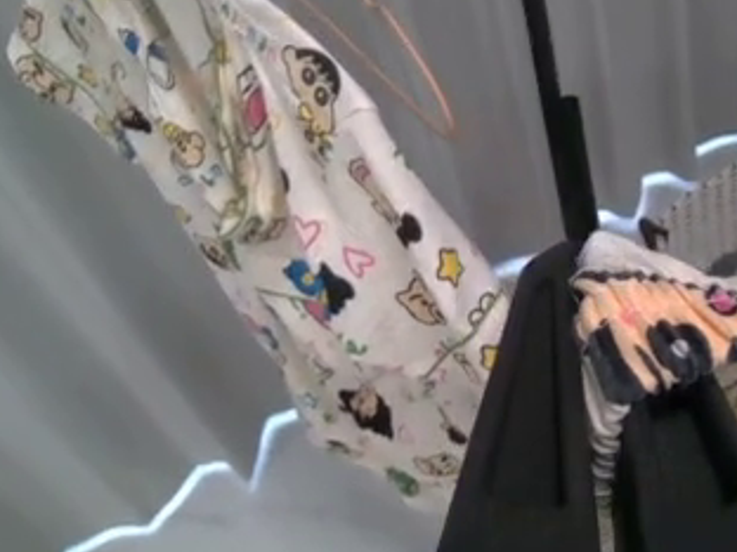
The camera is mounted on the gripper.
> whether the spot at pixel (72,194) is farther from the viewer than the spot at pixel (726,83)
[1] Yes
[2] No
[2] No
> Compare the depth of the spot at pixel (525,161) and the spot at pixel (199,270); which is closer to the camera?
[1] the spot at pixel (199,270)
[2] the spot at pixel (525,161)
[1] the spot at pixel (199,270)
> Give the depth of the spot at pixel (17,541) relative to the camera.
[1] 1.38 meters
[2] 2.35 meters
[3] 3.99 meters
[1] 1.38 meters
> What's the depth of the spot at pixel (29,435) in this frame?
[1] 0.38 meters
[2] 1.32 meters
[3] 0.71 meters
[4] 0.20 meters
[2] 1.32 meters
